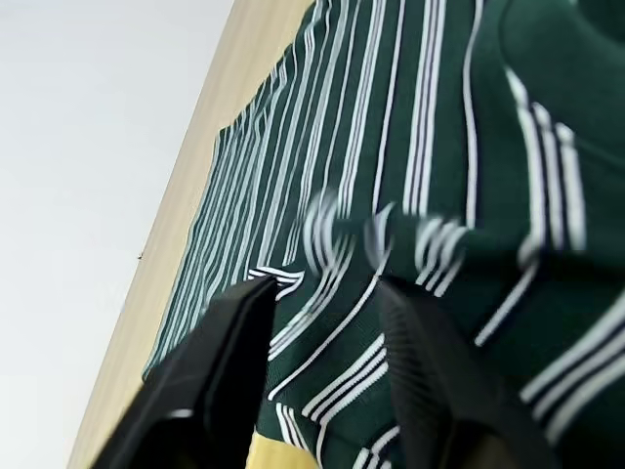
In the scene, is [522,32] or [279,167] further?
[279,167]

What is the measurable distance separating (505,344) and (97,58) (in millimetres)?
849

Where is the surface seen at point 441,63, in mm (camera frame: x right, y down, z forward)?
(49, -76, 118)

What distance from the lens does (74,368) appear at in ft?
2.036

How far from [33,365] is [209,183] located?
58.4cm

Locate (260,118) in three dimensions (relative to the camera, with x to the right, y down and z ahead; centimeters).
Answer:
(-5.5, -12.5, 27.6)

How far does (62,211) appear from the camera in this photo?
1.968 feet

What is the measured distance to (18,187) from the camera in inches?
22.08

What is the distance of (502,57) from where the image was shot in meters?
0.093

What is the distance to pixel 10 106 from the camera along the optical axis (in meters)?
0.545

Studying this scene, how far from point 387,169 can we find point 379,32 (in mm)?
88

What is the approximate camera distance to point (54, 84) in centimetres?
57.8

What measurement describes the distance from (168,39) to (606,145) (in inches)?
33.44

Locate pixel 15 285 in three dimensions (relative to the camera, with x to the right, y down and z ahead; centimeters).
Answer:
(-58.7, 6.4, 56.4)

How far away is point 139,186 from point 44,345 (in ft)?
1.236

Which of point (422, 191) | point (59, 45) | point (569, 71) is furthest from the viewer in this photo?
point (59, 45)

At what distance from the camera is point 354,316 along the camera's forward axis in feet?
0.374

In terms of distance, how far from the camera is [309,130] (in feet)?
0.636

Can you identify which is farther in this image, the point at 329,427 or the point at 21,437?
the point at 21,437

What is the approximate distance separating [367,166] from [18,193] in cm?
73.9

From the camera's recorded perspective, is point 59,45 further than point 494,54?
Yes

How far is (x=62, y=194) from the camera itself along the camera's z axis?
60.0cm

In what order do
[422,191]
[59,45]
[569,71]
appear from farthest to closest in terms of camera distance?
[59,45]
[422,191]
[569,71]
